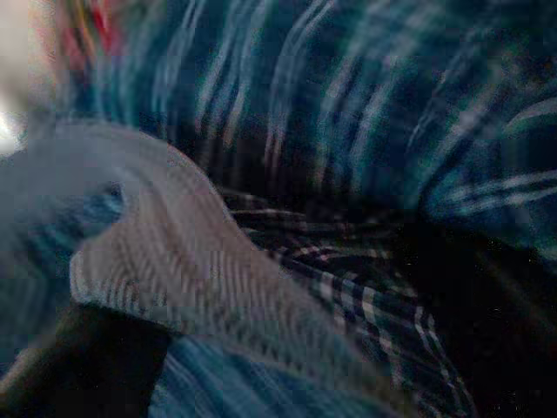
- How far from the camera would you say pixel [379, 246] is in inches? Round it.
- ~4 in
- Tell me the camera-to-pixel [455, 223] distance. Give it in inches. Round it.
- ~3 in
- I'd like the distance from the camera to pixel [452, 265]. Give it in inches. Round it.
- ~3 in
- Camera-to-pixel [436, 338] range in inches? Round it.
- ~3 in
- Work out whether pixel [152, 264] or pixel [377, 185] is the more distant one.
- pixel [377, 185]
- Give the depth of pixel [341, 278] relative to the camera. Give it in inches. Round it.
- ~3 in
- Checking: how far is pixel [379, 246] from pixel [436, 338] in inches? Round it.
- ~1 in
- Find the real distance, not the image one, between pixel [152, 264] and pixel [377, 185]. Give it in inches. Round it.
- ~2 in
